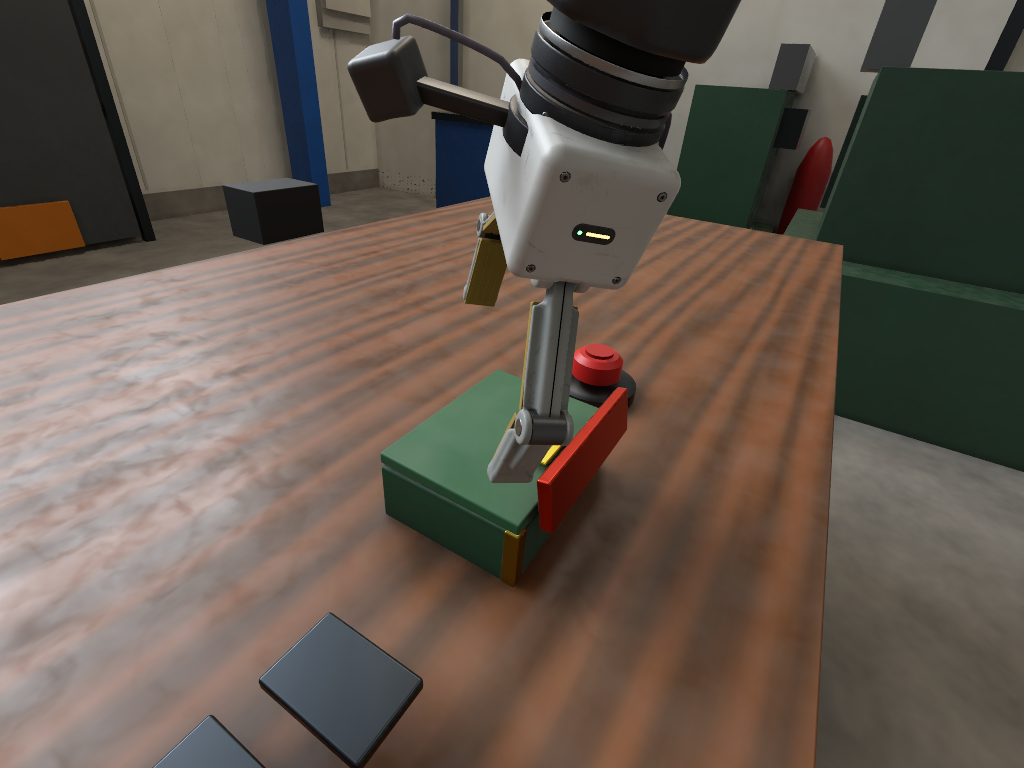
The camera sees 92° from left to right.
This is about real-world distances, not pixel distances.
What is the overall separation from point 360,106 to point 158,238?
9.727 feet

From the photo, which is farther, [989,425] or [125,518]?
[989,425]

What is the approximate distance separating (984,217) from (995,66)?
7.434 ft

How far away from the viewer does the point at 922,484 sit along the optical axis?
1862mm

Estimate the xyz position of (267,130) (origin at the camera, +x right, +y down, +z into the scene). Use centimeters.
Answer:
(-242.4, -251.4, 486.9)

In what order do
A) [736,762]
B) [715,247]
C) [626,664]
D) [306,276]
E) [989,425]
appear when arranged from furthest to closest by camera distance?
1. [989,425]
2. [715,247]
3. [306,276]
4. [626,664]
5. [736,762]

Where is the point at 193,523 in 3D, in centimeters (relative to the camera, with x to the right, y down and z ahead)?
(-24.0, 10.5, 37.1)

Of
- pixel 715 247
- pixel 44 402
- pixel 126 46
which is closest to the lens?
pixel 44 402

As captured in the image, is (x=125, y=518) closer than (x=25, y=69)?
Yes

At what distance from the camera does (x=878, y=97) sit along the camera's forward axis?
1.924 meters

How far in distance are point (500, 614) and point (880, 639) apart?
1.476 meters

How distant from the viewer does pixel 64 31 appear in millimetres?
3019

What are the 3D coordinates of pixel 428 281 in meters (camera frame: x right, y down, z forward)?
(-0.146, -0.179, 0.859)

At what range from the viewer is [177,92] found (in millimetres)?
4126

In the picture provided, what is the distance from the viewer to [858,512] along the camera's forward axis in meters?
1.706

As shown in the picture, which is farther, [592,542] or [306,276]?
[306,276]

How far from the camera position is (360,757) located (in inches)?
8.45

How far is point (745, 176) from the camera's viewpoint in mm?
3545

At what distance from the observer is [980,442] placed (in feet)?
6.576

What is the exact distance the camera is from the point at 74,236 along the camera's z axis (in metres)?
3.349

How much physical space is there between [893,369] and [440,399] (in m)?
2.264

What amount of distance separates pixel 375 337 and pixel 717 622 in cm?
51.1

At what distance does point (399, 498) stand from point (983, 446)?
2.596 meters
